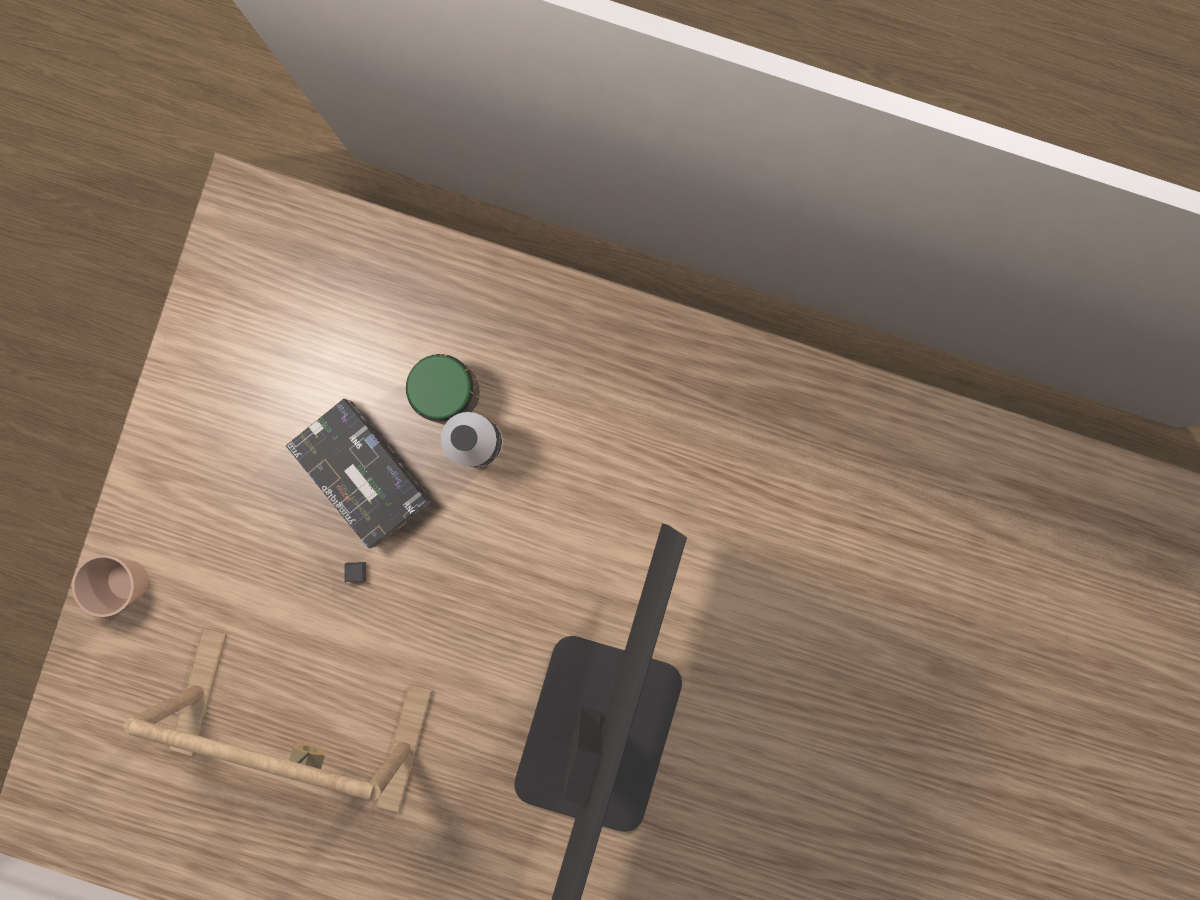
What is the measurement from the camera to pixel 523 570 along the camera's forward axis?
1732 mm

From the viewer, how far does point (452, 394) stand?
1.63 m

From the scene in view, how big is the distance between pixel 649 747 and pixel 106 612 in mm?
691

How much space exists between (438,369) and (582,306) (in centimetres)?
22.2

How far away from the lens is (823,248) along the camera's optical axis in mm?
1963

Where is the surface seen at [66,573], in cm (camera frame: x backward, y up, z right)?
(-247.5, -22.5, -97.3)

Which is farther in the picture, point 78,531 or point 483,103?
point 78,531

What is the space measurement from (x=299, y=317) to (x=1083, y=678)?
3.616ft

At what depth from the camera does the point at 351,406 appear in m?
1.69

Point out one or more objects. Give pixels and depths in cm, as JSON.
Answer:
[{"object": "box", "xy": [359, 473], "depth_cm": 167.5}, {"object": "jar", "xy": [441, 388], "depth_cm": 162.8}]

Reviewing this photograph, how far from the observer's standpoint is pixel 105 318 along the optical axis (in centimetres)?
248.5

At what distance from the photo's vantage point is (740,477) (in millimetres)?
1734

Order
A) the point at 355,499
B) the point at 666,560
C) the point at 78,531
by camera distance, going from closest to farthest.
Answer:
the point at 666,560 < the point at 355,499 < the point at 78,531

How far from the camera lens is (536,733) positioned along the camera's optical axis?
1.72 m

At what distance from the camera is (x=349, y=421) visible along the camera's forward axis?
167.6 centimetres

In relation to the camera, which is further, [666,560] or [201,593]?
[201,593]

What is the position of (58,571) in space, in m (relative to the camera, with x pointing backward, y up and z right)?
(-2.475, -0.222, -0.988)

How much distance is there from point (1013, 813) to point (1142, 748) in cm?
18.4
